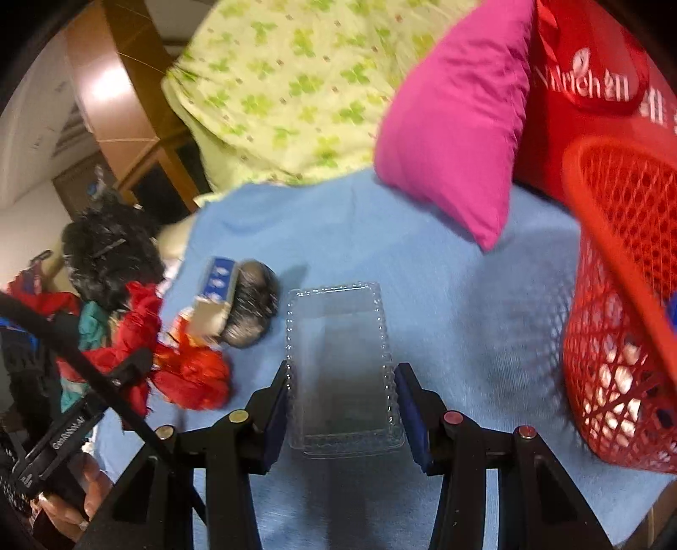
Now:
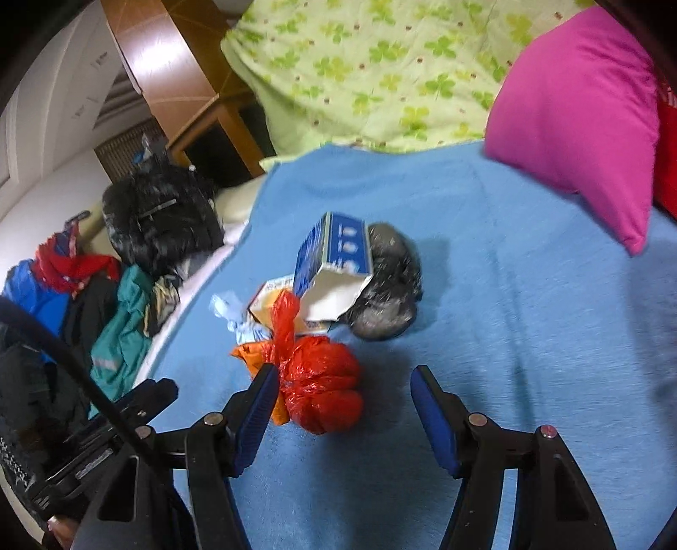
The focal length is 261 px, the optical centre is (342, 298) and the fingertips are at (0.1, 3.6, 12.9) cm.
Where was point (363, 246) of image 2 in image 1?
[229, 281]
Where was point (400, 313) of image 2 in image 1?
[251, 327]
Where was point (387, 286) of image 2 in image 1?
[246, 308]
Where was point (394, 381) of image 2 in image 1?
[251, 376]
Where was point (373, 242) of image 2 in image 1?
[240, 277]
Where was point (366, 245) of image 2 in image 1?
[231, 280]
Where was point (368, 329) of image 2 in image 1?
[233, 339]
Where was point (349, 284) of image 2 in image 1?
[218, 310]
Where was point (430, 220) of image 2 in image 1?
[302, 249]
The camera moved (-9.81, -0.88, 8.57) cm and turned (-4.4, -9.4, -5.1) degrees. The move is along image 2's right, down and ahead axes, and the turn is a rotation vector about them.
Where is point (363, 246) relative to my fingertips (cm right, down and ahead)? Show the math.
In image 1: (229, 281)
Lens distortion: too large to triangulate
Depth by eye ~ 21.1 cm
Right of the camera = (x - centre x) * depth / focal length = (363 - 342) * 21.1 / 261 = 1.7 cm
Down from the camera = (y - centre y) * depth / focal length = (246 - 298) * 21.1 / 261 = -4.2 cm
Offset = (right, down, depth) - fingertips = (1.7, -4.2, 21.1) - (0.1, 3.6, 12.9) = (1.6, -7.8, 8.2) cm
Between the fingers? no
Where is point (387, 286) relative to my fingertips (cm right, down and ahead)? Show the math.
In image 1: (246, 308)
Lens distortion: too large to triangulate
Depth by eye ~ 20.7 cm
Right of the camera = (x - centre x) * depth / focal length = (387 - 342) * 20.7 / 261 = 3.6 cm
Down from the camera = (y - centre y) * depth / focal length = (286 - 298) * 20.7 / 261 = -1.0 cm
Offset = (right, down, depth) - fingertips = (3.6, -1.0, 20.7) - (0.1, 3.6, 12.9) = (3.5, -4.6, 7.8) cm
Between the fingers? no
